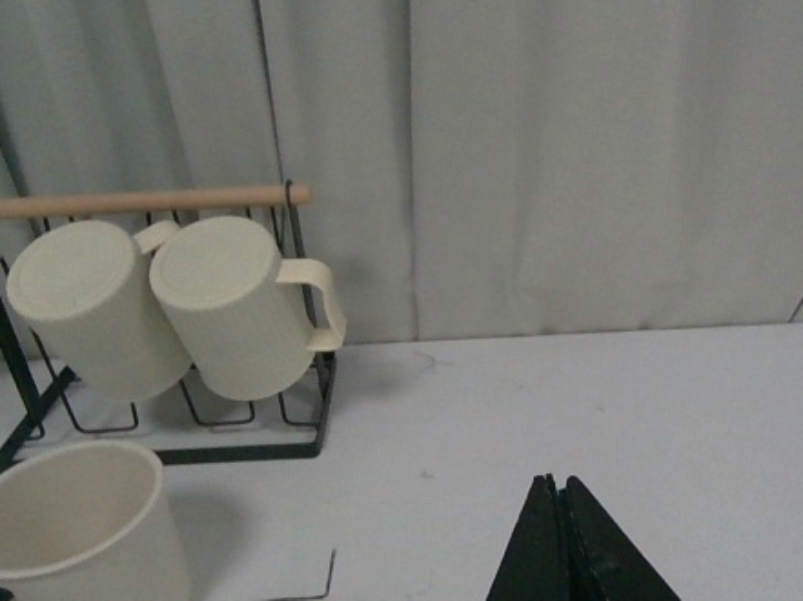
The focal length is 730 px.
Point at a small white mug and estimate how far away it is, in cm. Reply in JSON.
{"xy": [77, 283], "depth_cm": 40.7}
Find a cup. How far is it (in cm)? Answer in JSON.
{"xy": [70, 538], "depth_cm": 40.0}
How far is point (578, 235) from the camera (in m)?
0.569
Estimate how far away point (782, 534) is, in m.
0.434
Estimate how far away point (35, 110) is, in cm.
50.3
